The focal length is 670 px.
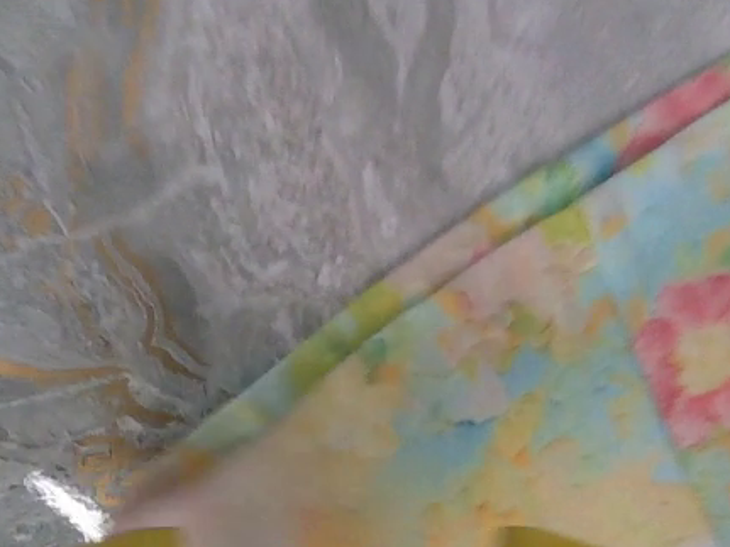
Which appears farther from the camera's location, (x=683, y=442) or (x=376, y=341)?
(x=683, y=442)

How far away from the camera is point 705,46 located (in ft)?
0.54

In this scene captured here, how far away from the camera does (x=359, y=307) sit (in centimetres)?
14.6

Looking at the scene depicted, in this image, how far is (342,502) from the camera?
0.15 m

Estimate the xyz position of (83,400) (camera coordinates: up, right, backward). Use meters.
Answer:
(-0.026, -0.057, -0.130)

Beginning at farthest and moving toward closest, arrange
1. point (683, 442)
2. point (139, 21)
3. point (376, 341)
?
point (683, 442), point (376, 341), point (139, 21)

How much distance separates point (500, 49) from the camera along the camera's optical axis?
150 mm

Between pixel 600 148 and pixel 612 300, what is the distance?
0.04 meters

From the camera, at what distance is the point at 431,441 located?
0.15 meters

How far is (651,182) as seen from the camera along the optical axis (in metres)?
0.16

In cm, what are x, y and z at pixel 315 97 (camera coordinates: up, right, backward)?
(3.6, -1.0, -13.8)

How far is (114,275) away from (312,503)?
0.219ft

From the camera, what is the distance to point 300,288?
5.57 inches

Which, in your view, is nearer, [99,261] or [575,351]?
[99,261]

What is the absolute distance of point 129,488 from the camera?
135 millimetres

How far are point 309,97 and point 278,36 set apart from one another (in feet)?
0.04

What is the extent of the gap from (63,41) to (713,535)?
0.20 m

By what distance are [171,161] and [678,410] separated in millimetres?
140

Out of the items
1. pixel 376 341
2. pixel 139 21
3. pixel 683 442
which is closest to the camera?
pixel 139 21

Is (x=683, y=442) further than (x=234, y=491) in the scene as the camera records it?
Yes

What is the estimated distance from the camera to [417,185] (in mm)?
147

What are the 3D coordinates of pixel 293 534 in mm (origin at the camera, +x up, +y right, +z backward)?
(-59, -16, -147)

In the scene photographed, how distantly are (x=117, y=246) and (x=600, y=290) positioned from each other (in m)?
0.11
